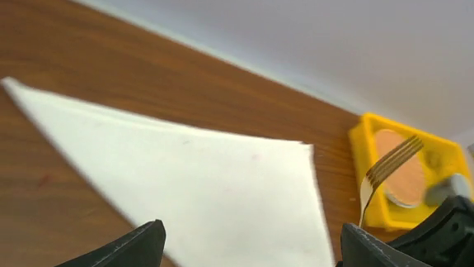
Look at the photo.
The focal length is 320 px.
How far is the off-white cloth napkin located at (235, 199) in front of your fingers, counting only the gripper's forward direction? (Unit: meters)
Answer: Close to 0.234 meters.
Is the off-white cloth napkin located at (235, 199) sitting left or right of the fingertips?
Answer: It's left for the off-white cloth napkin located at (235, 199).
